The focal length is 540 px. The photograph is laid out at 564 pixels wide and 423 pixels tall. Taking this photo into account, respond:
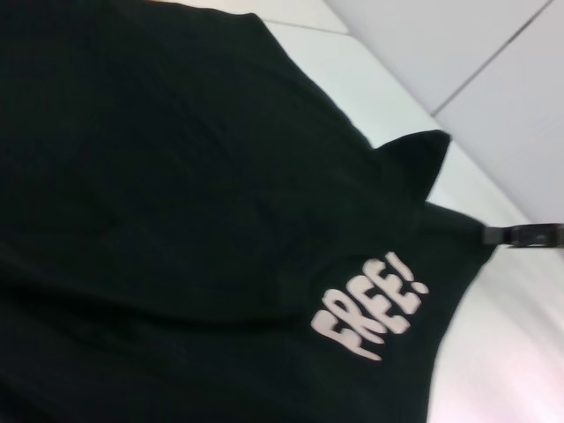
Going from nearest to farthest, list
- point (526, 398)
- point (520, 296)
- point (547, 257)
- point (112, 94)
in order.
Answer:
point (112, 94) → point (526, 398) → point (520, 296) → point (547, 257)

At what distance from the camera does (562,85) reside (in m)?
0.83

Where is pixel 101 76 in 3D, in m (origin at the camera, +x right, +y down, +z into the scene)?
(-0.125, -0.100, 0.390)

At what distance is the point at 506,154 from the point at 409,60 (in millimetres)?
228

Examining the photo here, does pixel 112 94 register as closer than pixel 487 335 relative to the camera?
Yes

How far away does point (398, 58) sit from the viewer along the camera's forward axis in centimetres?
94.2

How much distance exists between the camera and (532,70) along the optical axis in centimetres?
84.1

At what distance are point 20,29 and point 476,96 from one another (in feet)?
2.39

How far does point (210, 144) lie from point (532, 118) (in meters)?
0.64

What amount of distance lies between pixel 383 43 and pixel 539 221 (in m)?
0.40

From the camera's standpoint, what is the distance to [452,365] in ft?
1.43

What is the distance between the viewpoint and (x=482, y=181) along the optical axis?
0.85 metres

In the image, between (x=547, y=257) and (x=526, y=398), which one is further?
(x=547, y=257)

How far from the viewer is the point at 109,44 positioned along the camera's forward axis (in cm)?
41.8

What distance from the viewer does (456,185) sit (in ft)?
2.49

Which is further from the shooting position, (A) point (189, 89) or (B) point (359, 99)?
(B) point (359, 99)

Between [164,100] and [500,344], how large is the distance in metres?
0.38

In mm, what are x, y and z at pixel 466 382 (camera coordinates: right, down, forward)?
(152, 134, 433)

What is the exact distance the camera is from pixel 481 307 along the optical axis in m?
0.54

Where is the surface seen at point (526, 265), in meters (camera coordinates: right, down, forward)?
(0.331, 0.068, 0.718)

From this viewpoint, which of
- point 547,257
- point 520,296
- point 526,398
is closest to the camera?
point 526,398

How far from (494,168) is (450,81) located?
0.16 meters

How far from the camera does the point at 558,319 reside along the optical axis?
0.66 metres
